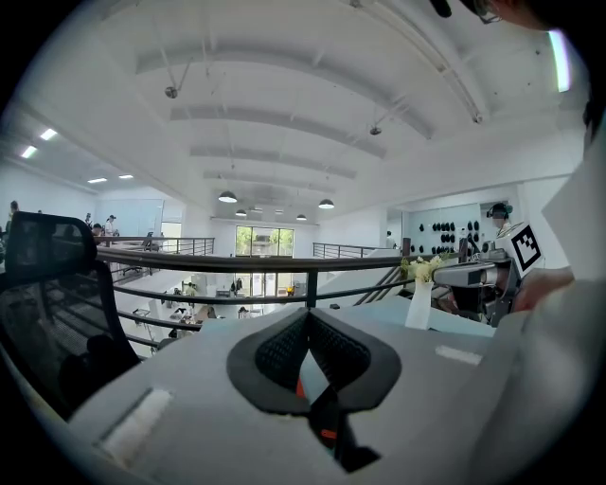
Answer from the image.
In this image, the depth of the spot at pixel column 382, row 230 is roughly 4.27 m.
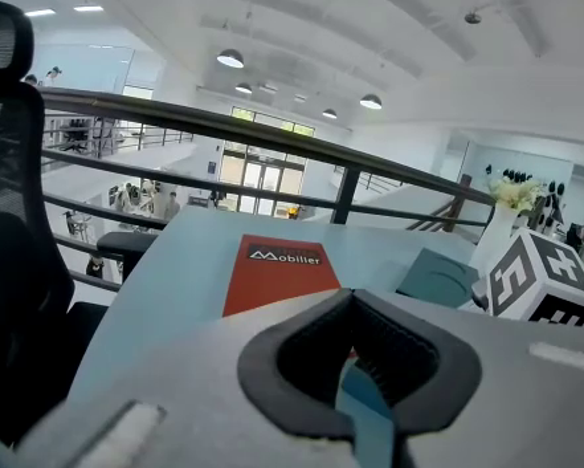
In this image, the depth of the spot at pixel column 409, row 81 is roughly 3.63 m.
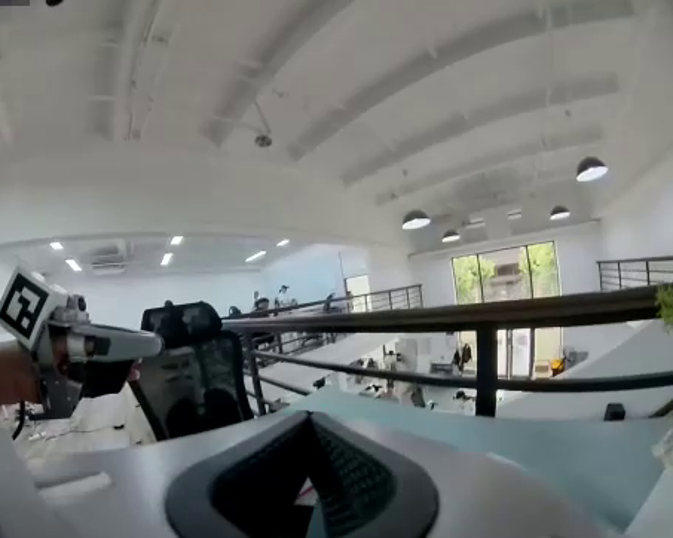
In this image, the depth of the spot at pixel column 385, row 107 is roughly 3.25 m.
